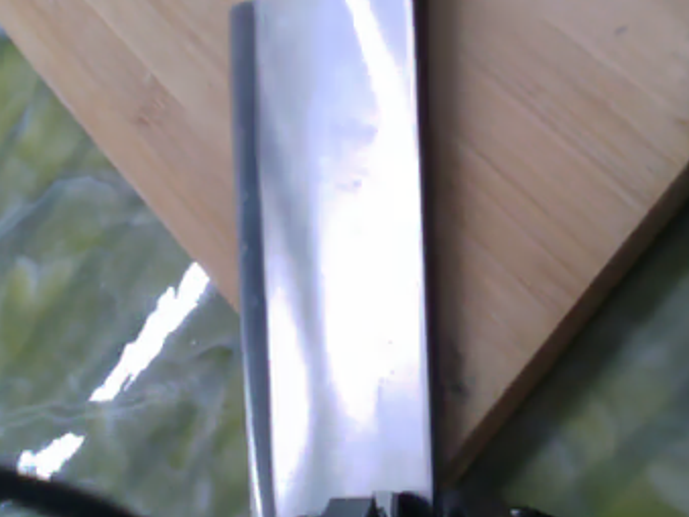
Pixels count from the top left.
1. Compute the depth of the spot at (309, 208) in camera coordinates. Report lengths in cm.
25.6
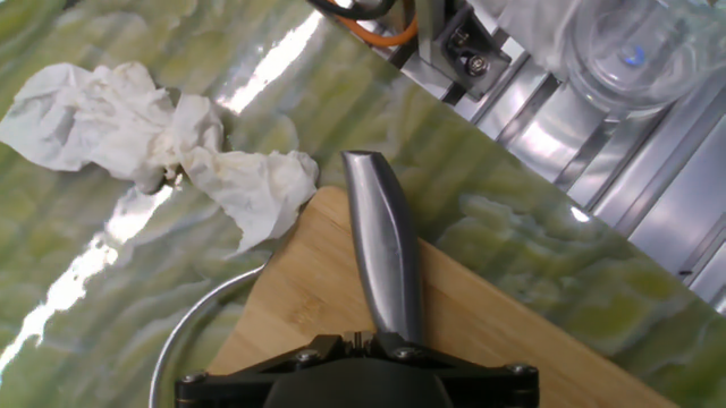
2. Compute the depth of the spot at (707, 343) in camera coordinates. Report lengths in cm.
26.9
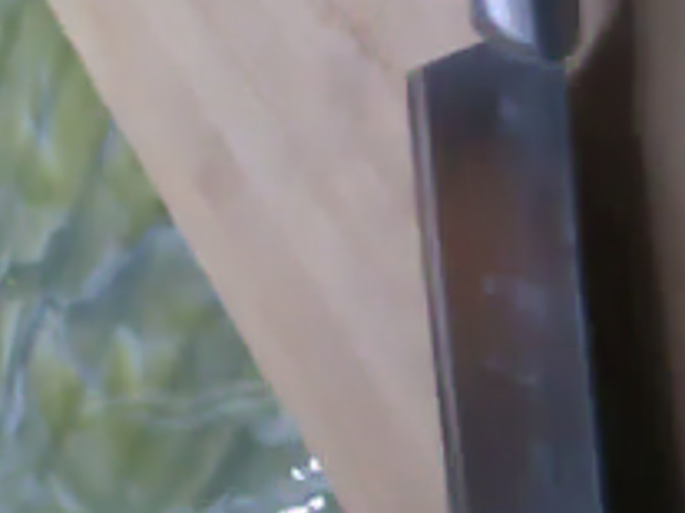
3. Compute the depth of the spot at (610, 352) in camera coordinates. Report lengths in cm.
28.3
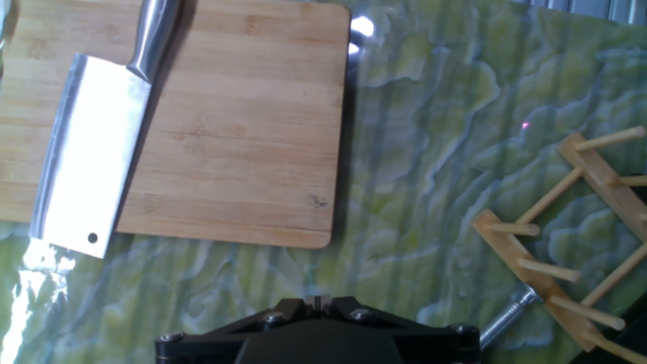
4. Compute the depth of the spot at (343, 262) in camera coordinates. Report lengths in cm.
44.9
